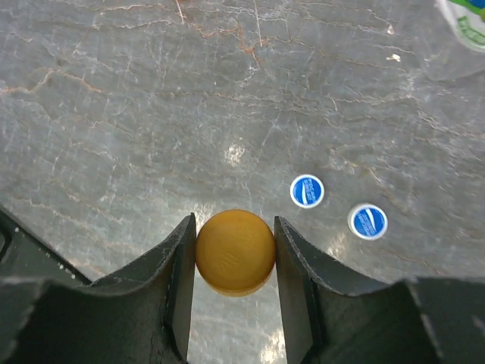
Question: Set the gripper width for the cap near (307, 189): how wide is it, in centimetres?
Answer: Probably around 2.9 cm.

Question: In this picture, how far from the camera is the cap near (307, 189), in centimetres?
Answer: 25.9 cm, roughly.

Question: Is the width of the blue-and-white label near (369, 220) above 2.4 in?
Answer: no

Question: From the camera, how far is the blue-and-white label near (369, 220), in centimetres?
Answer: Estimated at 24.7 cm.

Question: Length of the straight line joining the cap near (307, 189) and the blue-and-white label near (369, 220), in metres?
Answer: Somewhere around 0.057 m.

